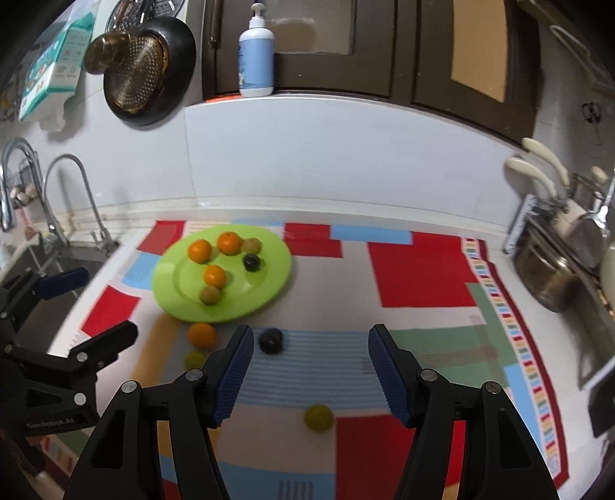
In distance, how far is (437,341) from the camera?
10.38 inches

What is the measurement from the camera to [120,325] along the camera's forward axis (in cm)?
10.7

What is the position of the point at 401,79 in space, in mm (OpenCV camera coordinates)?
(167, -338, 313)

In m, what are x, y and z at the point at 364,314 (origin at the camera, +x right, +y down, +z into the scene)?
(0.069, 0.065, 0.297)

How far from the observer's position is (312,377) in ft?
0.752

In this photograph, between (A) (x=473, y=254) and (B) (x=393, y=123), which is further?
(A) (x=473, y=254)

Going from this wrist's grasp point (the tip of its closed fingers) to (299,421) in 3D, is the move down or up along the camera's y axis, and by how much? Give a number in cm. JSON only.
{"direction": "down", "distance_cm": 11.4}

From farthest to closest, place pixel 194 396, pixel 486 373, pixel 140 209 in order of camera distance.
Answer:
pixel 140 209 > pixel 486 373 > pixel 194 396

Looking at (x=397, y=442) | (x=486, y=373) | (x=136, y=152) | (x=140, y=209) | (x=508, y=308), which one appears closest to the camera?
(x=397, y=442)

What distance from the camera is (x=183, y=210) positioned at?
16.54 inches

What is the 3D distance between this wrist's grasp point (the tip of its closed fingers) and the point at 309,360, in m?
0.135

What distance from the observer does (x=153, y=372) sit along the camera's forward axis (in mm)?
208

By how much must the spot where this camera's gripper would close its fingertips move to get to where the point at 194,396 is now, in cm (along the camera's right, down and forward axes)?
(-3.9, 0.6, -6.8)

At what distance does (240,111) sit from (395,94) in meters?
0.279

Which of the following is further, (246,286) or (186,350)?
(246,286)

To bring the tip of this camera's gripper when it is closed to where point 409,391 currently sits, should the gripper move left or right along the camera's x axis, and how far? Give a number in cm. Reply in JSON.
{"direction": "right", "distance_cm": 3.2}

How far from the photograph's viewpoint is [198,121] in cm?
32.1

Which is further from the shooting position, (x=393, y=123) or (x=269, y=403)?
(x=393, y=123)

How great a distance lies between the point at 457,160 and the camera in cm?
34.5

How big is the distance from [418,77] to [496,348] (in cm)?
47.4

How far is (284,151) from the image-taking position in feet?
1.187

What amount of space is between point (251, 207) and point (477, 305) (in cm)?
43.2

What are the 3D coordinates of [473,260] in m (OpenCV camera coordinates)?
(0.323, -0.007, 0.392)

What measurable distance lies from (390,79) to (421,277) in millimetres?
361

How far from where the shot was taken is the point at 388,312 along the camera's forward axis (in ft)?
0.986

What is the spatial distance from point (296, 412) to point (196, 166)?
1.379 ft

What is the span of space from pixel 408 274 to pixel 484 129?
369 mm
